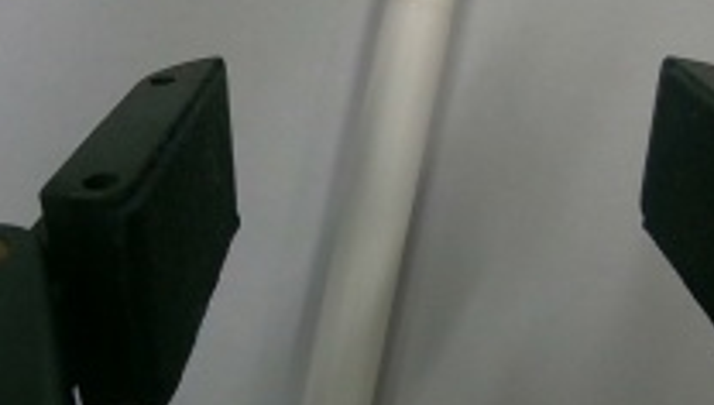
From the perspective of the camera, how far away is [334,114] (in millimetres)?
148

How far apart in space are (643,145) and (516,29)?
1.37 inches

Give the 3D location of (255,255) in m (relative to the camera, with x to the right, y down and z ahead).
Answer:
(-0.020, 0.010, 0.149)

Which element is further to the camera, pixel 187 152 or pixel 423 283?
pixel 423 283

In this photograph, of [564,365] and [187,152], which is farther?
[564,365]

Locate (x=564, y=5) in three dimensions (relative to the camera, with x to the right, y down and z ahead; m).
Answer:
(0.042, -0.040, 0.146)

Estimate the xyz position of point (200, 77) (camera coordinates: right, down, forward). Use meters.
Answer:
(-0.020, -0.016, 0.096)

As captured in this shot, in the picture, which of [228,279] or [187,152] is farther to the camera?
[228,279]

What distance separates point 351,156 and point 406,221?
0.017m

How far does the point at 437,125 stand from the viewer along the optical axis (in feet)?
0.486

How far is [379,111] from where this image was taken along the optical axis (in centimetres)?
14.1

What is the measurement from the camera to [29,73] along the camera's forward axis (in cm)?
14.9

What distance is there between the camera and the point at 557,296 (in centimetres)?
14.8

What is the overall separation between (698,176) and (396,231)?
0.060 meters

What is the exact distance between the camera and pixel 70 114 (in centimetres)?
14.9

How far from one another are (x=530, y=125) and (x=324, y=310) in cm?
5.4

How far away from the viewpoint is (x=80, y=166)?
0.077 metres

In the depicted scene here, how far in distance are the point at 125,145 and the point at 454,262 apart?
3.28 inches

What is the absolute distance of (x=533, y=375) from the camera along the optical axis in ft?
0.488

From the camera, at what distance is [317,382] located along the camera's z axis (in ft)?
0.475

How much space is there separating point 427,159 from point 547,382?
0.164ft
